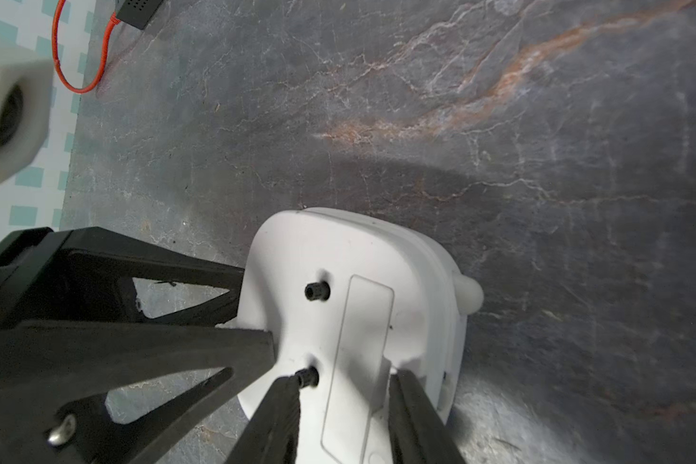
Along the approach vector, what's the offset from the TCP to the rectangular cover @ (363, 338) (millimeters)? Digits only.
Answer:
15
